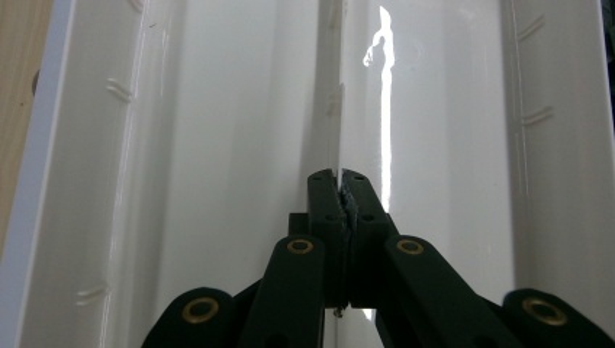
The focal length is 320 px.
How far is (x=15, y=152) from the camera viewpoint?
31.0 cm

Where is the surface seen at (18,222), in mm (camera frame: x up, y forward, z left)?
(-44, 285, 264)

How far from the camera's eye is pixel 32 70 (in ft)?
1.062

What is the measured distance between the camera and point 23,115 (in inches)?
12.43

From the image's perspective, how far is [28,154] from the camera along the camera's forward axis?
0.294 meters

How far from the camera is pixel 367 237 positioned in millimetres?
86

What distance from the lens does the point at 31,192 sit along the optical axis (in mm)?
288

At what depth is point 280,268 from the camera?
71 millimetres

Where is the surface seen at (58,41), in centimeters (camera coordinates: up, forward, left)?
(13.2, 30.9, 24.6)

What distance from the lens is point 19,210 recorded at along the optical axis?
28.6cm

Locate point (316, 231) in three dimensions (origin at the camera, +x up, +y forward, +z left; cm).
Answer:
(-1.6, 8.7, -0.3)

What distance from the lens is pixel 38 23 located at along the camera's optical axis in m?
0.331
